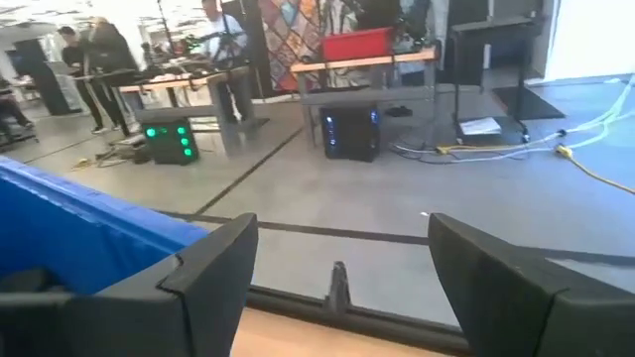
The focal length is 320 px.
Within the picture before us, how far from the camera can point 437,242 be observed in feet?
0.329

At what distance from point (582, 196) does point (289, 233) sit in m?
1.843

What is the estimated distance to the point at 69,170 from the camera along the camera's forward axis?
3835mm

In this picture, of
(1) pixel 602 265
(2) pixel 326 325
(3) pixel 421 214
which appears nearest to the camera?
(2) pixel 326 325

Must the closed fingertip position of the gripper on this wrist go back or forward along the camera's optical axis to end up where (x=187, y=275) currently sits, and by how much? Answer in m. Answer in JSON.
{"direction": "back", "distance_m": 0.045}

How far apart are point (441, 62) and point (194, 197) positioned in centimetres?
246.1

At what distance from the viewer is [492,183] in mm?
2239

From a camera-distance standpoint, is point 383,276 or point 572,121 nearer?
point 383,276

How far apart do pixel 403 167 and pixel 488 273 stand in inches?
105.44

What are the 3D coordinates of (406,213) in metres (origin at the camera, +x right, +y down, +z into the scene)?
(0.580, 0.235, 2.066)

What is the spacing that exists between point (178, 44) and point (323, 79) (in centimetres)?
172.1

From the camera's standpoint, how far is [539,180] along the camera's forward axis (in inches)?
86.55

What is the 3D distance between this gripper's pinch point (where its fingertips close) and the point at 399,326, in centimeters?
26.7

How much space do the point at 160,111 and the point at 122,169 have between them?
0.842m

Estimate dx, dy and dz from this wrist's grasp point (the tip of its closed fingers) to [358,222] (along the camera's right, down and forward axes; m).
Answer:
(0.262, 0.272, 1.948)

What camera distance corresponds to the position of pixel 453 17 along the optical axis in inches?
106.73

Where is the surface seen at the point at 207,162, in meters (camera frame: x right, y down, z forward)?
(-1.153, -0.160, 3.427)

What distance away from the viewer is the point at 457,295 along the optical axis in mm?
89

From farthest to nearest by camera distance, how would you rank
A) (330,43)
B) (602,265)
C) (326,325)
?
(330,43) → (602,265) → (326,325)

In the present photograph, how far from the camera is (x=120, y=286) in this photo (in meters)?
0.061

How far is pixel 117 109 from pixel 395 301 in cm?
415.8

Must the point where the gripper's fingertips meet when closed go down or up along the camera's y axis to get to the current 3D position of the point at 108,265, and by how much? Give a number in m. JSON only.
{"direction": "down", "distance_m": 0.056}

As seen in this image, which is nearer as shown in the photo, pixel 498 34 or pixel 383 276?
pixel 383 276

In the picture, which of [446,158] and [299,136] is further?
[299,136]

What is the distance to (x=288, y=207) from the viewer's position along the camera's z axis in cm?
234.6

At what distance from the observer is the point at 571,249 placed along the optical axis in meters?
1.606

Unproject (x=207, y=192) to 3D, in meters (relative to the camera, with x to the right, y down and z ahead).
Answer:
(-0.929, 0.136, 2.760)
